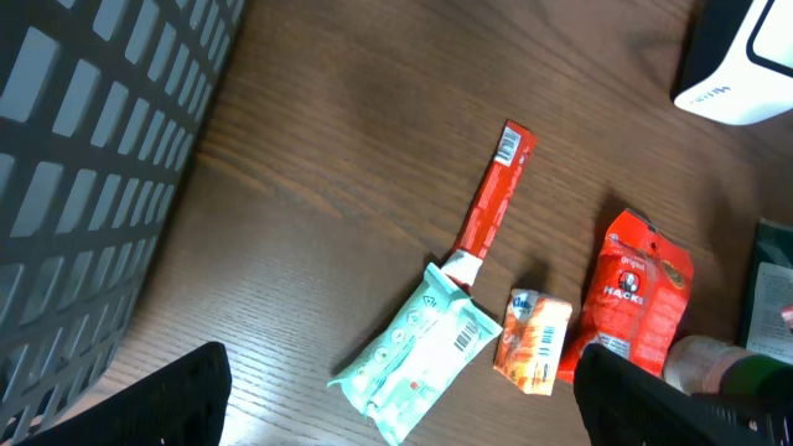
For the fingers to line up with the package at pixel (639, 289), the hand should shift 7.9 inches to the right.
The fingertips would draw even with the package at pixel (639, 289) after a forward move of 8.0 inches.
